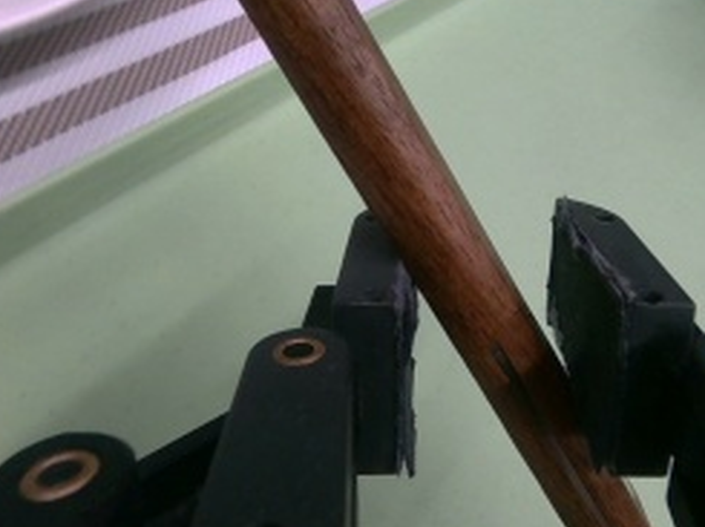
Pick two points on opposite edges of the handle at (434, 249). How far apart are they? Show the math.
Real size ≈ 1.1 cm
Opposite edges: (410, 264), (479, 223)
Size in the image = √((479 - 410)² + (264 - 223)²) = 80 px
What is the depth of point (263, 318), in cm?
14.9
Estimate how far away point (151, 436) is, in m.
0.127
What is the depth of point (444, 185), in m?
0.083
